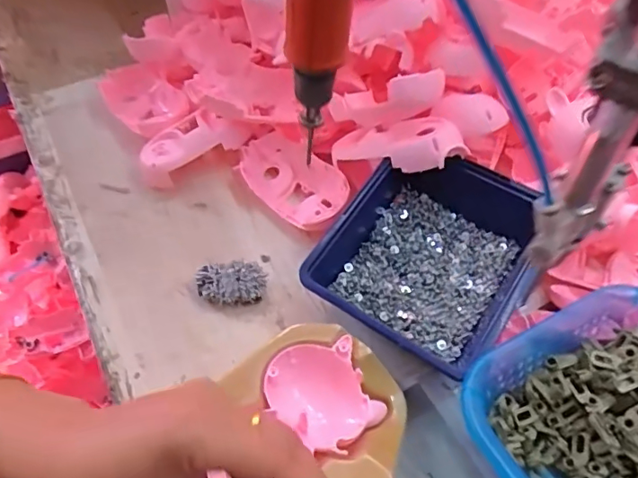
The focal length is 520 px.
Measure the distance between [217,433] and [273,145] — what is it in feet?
1.09

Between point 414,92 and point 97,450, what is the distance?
32.1 cm

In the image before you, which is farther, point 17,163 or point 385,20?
point 17,163

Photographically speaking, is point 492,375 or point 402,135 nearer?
point 492,375

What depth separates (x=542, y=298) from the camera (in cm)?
43.4

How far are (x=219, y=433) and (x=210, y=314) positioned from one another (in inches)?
8.20

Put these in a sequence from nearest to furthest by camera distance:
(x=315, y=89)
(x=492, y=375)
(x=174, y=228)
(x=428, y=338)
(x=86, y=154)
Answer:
(x=315, y=89)
(x=492, y=375)
(x=428, y=338)
(x=174, y=228)
(x=86, y=154)

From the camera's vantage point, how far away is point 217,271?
1.372ft

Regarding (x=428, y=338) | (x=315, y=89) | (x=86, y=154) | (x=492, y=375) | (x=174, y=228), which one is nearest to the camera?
(x=315, y=89)

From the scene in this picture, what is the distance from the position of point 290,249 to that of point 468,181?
0.538 feet

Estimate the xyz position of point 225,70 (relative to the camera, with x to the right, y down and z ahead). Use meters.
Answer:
(-0.094, -0.171, 0.525)

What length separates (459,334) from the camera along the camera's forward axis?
0.39 meters

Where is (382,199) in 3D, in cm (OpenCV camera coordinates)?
(5.5, -3.4, 44.8)

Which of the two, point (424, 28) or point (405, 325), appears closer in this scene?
point (405, 325)

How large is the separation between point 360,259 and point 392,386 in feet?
0.39

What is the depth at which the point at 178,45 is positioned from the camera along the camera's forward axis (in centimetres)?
52.4

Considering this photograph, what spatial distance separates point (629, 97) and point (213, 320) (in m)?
0.34

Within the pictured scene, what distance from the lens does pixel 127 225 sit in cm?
48.0

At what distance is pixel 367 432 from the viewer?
33.7cm

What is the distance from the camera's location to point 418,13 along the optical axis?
43.8 centimetres

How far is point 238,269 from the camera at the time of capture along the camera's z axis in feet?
1.38

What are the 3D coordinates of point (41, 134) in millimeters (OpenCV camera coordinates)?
(-286, -108, 533)

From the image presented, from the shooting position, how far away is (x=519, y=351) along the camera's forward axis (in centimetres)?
34.8
